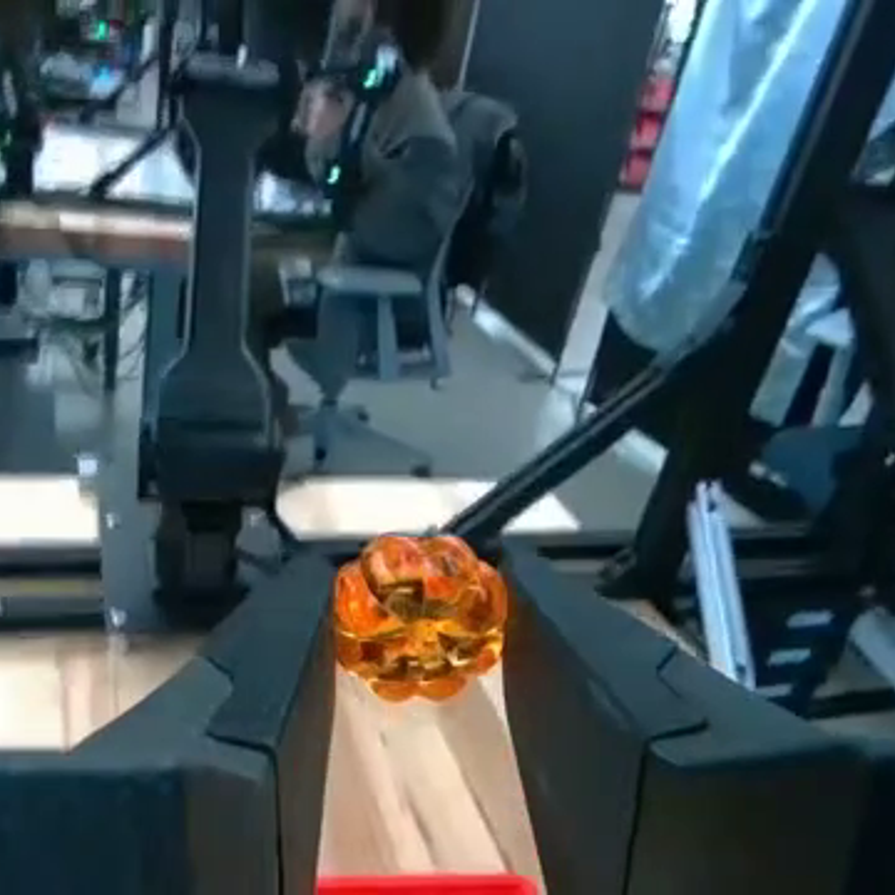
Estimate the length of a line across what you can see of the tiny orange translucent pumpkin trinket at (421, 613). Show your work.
Real size ~ 2.1 cm
Edge pixels: (421, 538), (421, 694)
Size in pixels = 694 - 538 = 156 px
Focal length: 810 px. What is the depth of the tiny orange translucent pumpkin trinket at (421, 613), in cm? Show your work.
Distance from the camera = focal length * real size / size in pixels = 810 * 2.1 / 156 = 10.9 cm
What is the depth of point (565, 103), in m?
3.299
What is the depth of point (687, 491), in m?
0.606
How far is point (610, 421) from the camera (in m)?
0.552
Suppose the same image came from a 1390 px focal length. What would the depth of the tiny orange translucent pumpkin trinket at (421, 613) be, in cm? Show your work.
Distance from the camera = focal length * real size / size in pixels = 1390 * 2.1 / 156 = 18.7 cm
